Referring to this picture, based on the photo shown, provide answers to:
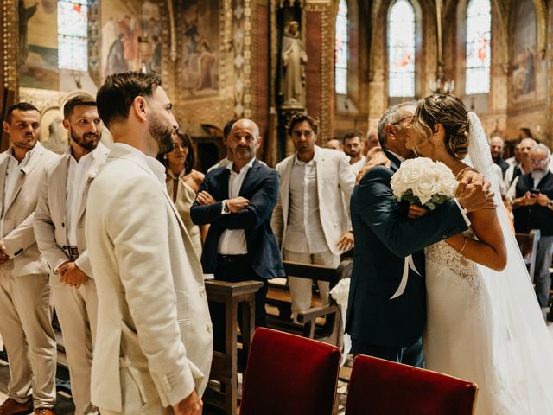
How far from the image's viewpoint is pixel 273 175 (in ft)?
12.3

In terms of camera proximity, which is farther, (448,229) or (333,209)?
(333,209)

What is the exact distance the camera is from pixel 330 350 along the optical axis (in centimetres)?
202

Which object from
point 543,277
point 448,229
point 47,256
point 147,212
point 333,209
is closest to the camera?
point 147,212

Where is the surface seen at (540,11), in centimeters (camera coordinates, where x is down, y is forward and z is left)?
(-495, 1512, -668)

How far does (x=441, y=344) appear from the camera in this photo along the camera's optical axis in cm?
237

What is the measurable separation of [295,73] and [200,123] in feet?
8.84

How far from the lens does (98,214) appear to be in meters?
1.70

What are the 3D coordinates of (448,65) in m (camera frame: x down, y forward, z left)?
(-4.33, 18.19, -5.25)

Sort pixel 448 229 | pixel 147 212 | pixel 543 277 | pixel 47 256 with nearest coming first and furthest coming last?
pixel 147 212 → pixel 448 229 → pixel 47 256 → pixel 543 277

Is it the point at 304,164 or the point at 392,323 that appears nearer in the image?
the point at 392,323

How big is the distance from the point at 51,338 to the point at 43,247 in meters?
0.70

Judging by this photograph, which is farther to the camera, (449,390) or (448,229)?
(448,229)

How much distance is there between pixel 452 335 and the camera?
7.72 ft

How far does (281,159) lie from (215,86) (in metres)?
2.48

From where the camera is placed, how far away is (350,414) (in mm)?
1927

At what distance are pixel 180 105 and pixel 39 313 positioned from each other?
11859mm

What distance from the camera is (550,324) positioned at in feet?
18.7

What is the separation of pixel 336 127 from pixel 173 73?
192 inches

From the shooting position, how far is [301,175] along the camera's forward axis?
4.66 m

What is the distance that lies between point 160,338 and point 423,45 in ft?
59.8

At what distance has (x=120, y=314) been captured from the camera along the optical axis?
172 centimetres

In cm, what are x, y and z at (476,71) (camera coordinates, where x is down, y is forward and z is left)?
(-407, 1788, -598)
